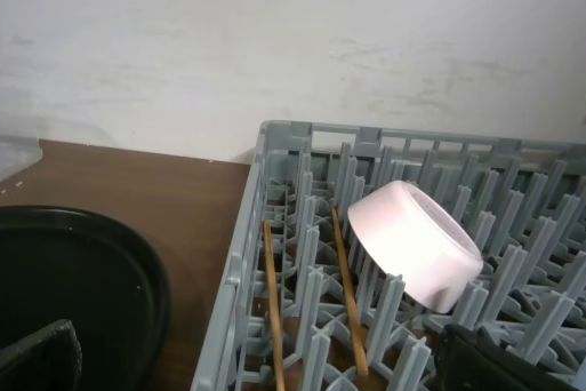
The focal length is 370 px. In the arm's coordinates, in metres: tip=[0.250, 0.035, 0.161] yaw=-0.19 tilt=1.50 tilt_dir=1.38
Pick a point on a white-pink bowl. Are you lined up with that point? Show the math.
White-pink bowl: at (419, 246)
Where the gripper would land if lowered straight down: below the image
Offset right in the image ≈ 0.126 m
Offset up in the image ≈ 0.164 m
Image right, in the arm's axes = (cos(yaw), sin(yaw)) = (cos(-0.19), sin(-0.19)) = (0.982, -0.189)
Image up, in the arm's axes = (-sin(yaw), cos(yaw)) = (0.189, 0.982)
Move = offset right × image right + offset up × image up = 0.126 × (0.982, -0.189) + 0.164 × (0.189, 0.982) = (0.155, 0.137) m
Target = tip + move = (0.250, 0.035) + (0.155, 0.137) = (0.405, 0.172) m
Length of the move = √(0.155² + 0.137²) = 0.207 m
Lined up (within 0.02 m)? 0.207 ≥ 0.02, so no
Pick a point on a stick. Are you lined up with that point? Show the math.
Stick: at (361, 360)
Where the gripper would land if lowered straight down: below the image
Offset right in the image ≈ 0.087 m
Offset up in the image ≈ 0.123 m
Image right, in the arm's axes = (cos(yaw), sin(yaw)) = (cos(-0.19), sin(-0.19)) = (0.982, -0.189)
Image up, in the arm's axes = (-sin(yaw), cos(yaw)) = (0.189, 0.982)
Move = offset right × image right + offset up × image up = 0.087 × (0.982, -0.189) + 0.123 × (0.189, 0.982) = (0.109, 0.104) m
Target = tip + move = (0.250, 0.035) + (0.109, 0.104) = (0.359, 0.139) m
Length of the move = √(0.109² + 0.104²) = 0.151 m
Lined up (within 0.02 m)? 0.151 ≥ 0.02, so no
